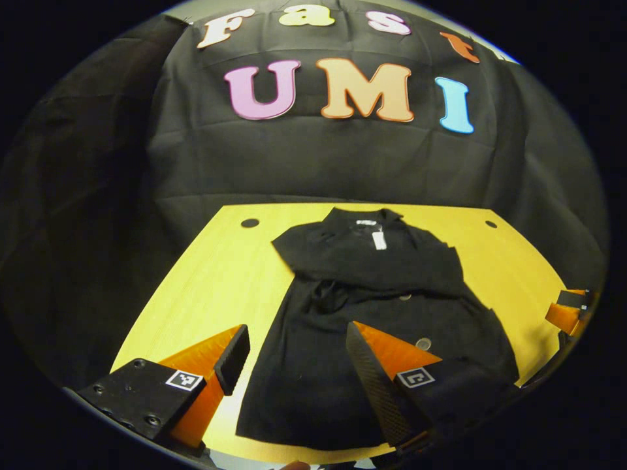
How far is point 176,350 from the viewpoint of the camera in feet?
0.663

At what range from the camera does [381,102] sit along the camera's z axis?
21.92 inches

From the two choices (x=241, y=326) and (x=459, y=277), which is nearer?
(x=241, y=326)

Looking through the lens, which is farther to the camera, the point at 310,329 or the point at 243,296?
the point at 243,296

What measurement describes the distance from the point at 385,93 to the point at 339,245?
0.632 meters

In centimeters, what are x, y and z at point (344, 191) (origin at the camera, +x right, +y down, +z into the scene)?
(12.3, -19.2, 78.6)

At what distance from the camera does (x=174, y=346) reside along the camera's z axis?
20.7cm

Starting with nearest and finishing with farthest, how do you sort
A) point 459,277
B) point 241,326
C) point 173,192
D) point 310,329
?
point 241,326
point 310,329
point 459,277
point 173,192

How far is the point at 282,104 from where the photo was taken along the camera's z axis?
599 mm

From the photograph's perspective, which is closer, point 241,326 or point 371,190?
point 241,326

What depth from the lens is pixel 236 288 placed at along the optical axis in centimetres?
33.0

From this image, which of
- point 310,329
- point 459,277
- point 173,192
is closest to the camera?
point 310,329

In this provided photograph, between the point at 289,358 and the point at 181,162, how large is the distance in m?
0.920

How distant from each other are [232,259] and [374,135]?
25.66 inches

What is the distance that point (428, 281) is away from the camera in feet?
0.955

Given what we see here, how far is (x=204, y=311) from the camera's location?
0.277 metres

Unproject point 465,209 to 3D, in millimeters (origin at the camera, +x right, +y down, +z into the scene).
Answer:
(618, -119, 667)

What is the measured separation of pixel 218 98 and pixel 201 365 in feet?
2.977

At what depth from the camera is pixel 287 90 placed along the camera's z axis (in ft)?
1.840

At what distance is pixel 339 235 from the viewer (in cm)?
45.2

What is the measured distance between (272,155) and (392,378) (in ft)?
2.615

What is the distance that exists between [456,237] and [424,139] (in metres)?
0.432

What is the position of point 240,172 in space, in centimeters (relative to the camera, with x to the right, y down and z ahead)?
(-28.9, -28.8, 76.3)
